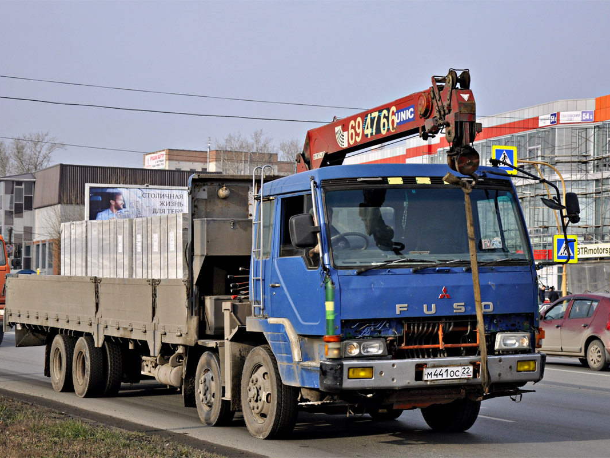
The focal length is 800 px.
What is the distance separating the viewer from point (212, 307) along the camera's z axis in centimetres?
928

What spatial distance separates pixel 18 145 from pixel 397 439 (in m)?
78.2

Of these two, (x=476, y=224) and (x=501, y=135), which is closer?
(x=476, y=224)

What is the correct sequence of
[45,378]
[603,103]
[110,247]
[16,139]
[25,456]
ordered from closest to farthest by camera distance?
[25,456], [110,247], [45,378], [603,103], [16,139]

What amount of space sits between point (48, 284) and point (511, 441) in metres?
8.79

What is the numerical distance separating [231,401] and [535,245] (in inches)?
1933

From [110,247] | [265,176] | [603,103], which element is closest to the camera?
[265,176]

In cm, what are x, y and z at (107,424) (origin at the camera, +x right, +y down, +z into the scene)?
(-238, 235, 967)

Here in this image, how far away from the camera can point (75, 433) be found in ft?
26.8

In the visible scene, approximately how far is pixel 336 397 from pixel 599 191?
4862 cm

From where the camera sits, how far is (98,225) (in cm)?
1251

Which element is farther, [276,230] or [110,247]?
[110,247]

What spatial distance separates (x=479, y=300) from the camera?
7018 millimetres

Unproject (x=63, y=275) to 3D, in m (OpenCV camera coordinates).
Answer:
(-4.12, 0.79, 13.74)

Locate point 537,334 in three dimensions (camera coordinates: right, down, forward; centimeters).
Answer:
(223, 102, 770)

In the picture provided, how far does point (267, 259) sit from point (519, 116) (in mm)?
52311

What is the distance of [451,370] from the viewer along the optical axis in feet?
23.5

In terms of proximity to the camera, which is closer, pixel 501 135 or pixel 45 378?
pixel 45 378

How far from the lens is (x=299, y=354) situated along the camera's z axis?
7.43 metres

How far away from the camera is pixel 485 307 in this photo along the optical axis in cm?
740

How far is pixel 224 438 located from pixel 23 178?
63909mm

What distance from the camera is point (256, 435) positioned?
8239mm

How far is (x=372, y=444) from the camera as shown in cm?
830
